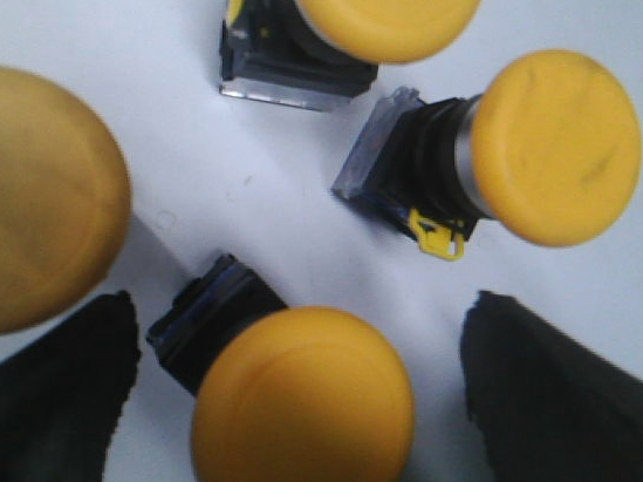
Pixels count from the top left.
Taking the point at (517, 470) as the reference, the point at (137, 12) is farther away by 5.2 cm.
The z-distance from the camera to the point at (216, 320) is 12.7 cm.
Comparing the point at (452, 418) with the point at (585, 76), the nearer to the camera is the point at (585, 76).
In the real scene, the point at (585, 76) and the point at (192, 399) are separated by 12.7 cm, point to point.
